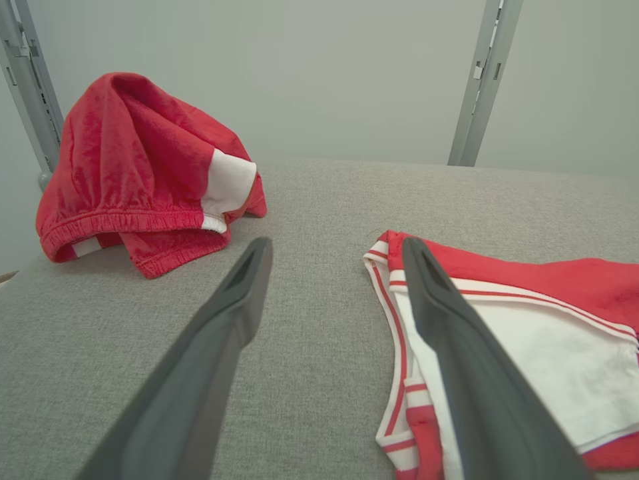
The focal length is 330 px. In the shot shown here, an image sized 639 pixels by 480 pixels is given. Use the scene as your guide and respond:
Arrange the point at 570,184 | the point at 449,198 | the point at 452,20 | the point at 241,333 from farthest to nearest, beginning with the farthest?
the point at 452,20, the point at 570,184, the point at 449,198, the point at 241,333

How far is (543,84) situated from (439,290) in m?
0.877

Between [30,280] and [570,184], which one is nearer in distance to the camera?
[30,280]

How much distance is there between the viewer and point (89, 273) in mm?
284

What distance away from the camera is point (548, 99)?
2.387ft

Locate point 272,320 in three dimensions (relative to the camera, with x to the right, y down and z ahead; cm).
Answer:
(-3.5, 6.0, 24.4)

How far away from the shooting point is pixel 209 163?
0.837 feet

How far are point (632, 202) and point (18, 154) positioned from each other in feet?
3.521

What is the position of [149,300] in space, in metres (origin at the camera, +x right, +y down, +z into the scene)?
(-0.134, 0.047, 0.257)

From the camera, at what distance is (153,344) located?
0.228 meters

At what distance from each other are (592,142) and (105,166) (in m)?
1.026

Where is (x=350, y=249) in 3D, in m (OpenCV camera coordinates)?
(0.029, 0.008, 0.309)

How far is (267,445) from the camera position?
0.187 meters

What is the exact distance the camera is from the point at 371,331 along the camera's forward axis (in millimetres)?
239

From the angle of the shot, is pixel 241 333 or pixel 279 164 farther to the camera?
pixel 279 164

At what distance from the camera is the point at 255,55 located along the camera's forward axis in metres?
0.692

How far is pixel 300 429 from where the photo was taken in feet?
0.632

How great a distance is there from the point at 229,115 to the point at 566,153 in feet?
2.792

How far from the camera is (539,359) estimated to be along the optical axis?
0.645ft

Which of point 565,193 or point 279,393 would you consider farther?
point 565,193

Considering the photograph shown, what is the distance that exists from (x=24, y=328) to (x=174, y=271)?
11.2cm

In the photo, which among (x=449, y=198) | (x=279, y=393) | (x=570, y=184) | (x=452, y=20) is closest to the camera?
(x=279, y=393)
